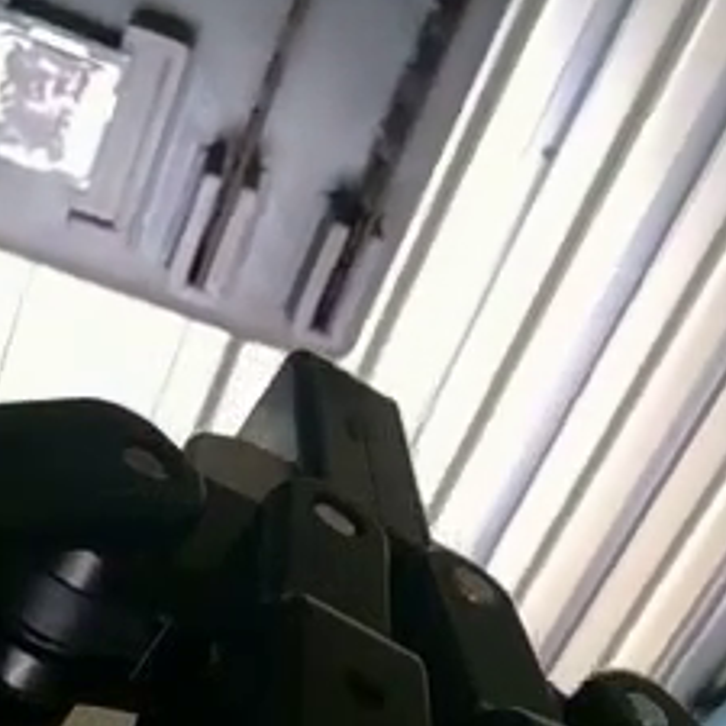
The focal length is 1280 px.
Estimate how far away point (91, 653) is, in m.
0.108
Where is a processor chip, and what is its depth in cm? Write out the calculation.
Location: (46, 85)
Opposite edges: (18, 162), (64, 34)
Apparent size = √((64 − 18)² + (162 − 34)²) = 136 px
Real size ≈ 3.5 cm
Depth = focal length × real size / apparent size = 1280 × 3.5 / 136 = 32.9 cm
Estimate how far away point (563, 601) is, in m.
0.426
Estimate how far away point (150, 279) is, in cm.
36.0
